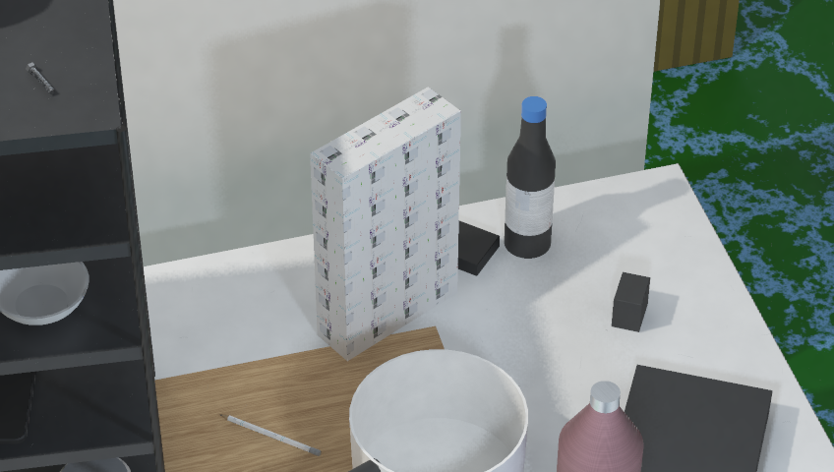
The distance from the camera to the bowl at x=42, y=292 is 240 centimetres.
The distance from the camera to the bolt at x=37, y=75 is 219 centimetres.
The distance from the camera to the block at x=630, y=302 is 278 centimetres.
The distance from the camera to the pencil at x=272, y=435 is 268 centimetres.
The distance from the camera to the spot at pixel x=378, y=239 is 267 centimetres.
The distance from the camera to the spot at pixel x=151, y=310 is 283 centimetres.
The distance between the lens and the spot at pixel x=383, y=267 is 271 centimetres.
